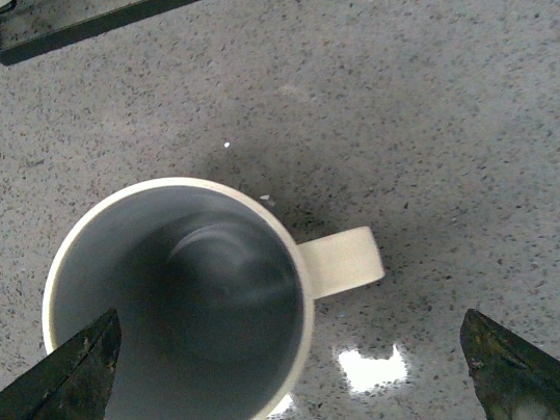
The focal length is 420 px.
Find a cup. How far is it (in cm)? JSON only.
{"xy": [210, 284], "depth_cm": 21.6}
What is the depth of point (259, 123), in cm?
22.3
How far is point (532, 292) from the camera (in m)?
0.200
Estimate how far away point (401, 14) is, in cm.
22.1
